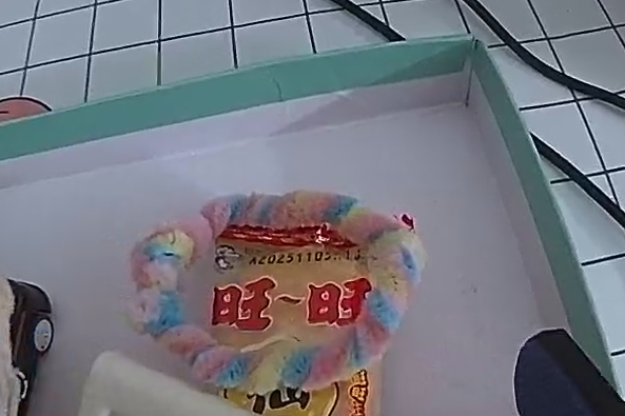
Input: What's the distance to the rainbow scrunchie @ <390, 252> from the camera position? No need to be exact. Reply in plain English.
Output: The range from the camera to the rainbow scrunchie @ <390, 252> is 146 mm.
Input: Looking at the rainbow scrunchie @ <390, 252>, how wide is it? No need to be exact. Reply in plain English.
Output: Width-wise, the rainbow scrunchie @ <390, 252> comes in at 65 mm.
